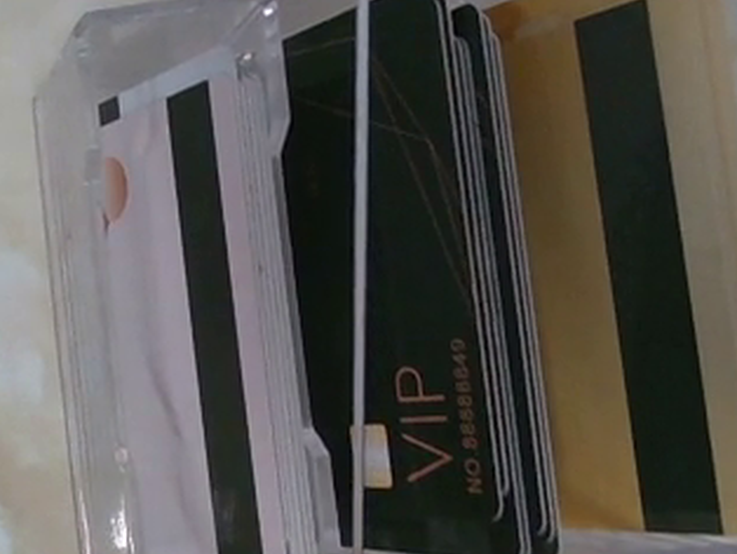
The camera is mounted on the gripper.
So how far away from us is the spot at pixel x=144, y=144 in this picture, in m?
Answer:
It's 0.170 m away.
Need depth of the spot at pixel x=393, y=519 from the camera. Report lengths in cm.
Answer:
Looks like 15.7 cm.
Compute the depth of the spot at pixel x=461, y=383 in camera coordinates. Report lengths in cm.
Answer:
I'd say 14.8 cm.
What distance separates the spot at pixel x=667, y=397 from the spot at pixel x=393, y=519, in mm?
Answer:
Around 50 mm, point to point.
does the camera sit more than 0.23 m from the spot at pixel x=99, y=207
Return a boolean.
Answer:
False
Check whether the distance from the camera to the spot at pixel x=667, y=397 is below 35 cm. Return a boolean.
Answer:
True
